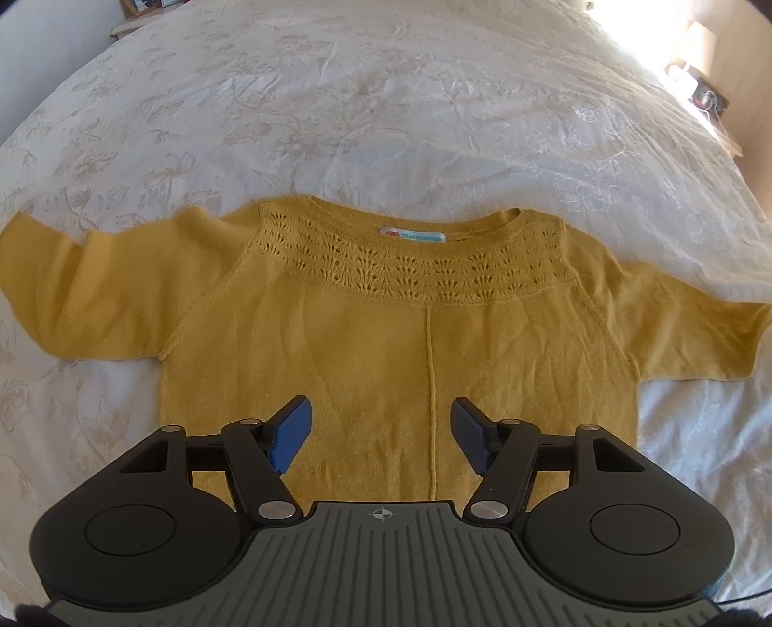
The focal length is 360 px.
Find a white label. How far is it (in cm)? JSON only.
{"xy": [411, 235], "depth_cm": 32.9}
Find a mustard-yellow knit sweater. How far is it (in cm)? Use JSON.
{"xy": [386, 338], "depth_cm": 28.1}
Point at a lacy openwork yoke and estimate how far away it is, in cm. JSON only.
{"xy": [410, 270], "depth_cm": 30.9}
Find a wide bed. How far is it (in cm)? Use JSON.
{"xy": [386, 121], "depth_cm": 40.7}
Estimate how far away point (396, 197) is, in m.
0.35
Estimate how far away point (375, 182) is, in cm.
35.7
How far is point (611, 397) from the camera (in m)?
0.28
